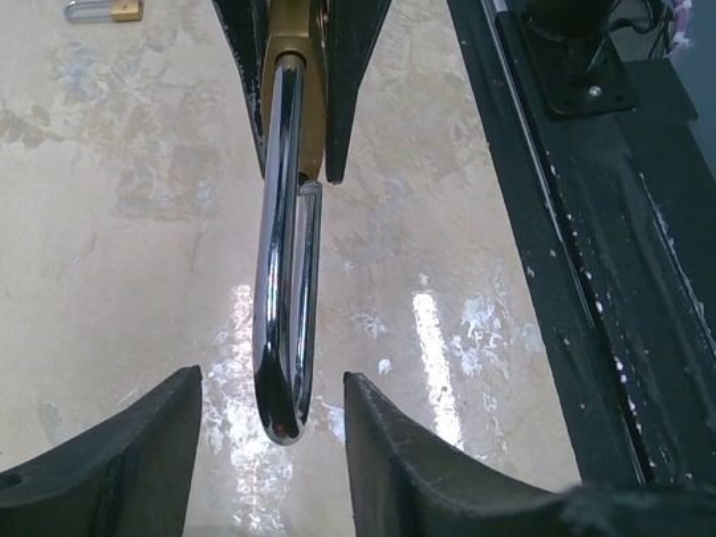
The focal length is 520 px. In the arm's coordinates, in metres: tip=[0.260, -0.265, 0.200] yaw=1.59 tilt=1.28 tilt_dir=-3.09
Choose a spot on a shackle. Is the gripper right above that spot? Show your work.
Shackle: at (287, 281)
Going straight down, the gripper lands at: (314, 467)
Error right in the picture ≈ 0.010 m (measured parallel to the ground, though from here the point appears left of the landing spot)
Error up in the picture ≈ 0.010 m
Picture right, in the arm's axes = (cos(yaw), sin(yaw)) = (cos(1.59), sin(1.59)) = (-0.019, 1.000)
Picture up, in the arm's axes = (-sin(yaw), cos(yaw)) = (-1.000, -0.019)
Move = error right × picture right + error up × picture up = 0.010 × (-0.019, 1.000) + 0.010 × (-1.000, -0.019) = (-0.010, 0.010) m
New position = tip + move = (0.260, -0.265) + (-0.010, 0.010) = (0.250, -0.255) m
Length of the move = √((-0.010)² + 0.010²) = 0.014 m
Lined up (within 0.02 m)? 0.014 < 0.02, so yes
